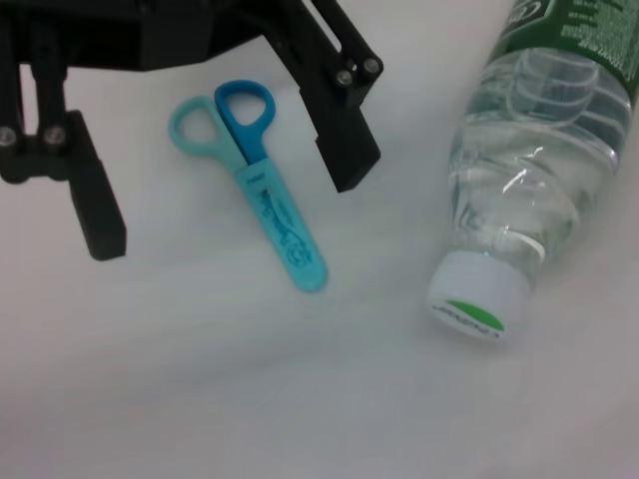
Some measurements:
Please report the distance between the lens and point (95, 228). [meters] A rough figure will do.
0.15
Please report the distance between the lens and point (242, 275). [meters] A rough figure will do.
0.26
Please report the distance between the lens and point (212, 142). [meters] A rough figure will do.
0.29
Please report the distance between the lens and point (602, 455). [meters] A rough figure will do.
0.20
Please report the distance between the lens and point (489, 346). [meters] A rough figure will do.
0.23
